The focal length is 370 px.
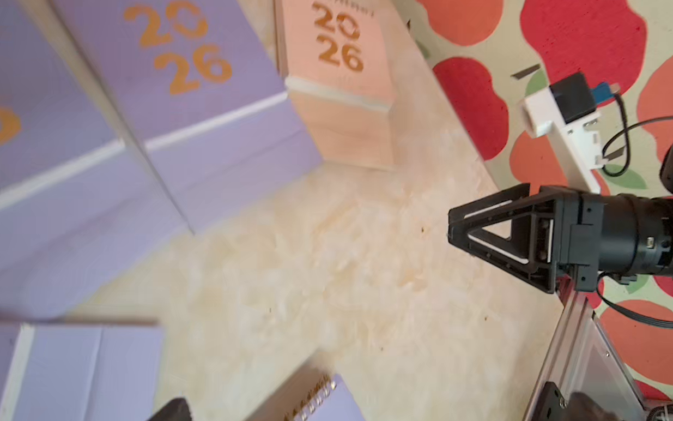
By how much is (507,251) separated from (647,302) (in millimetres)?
540

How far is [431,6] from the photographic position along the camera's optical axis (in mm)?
596

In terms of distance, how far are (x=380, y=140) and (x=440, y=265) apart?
6.73 inches

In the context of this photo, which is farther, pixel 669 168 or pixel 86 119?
pixel 86 119

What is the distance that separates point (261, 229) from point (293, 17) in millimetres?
239

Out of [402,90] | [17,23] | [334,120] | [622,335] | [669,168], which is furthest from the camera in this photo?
[622,335]

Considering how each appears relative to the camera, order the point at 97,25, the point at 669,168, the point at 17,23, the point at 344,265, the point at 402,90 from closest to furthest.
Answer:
the point at 669,168, the point at 17,23, the point at 97,25, the point at 344,265, the point at 402,90

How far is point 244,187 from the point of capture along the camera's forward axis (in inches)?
13.97

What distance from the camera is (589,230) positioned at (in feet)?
0.718

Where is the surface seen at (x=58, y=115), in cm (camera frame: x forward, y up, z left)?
(28.3, 6.4, 19.7)

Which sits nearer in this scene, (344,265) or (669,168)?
(669,168)

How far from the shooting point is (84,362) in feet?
0.852

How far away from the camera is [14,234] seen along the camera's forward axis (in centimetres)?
26.2

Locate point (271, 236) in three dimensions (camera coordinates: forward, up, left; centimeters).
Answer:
(35.8, -2.3, 6.0)

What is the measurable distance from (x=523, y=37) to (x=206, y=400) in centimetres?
58.4

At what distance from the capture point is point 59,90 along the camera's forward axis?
287mm

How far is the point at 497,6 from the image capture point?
1.729 ft

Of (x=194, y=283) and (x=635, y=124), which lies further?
(x=635, y=124)

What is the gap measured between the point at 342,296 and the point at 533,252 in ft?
0.663

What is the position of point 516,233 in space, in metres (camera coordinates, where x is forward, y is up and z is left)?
(0.245, -0.015, -0.127)

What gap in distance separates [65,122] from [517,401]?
0.571 m

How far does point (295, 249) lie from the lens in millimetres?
367

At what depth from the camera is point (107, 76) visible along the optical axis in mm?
308
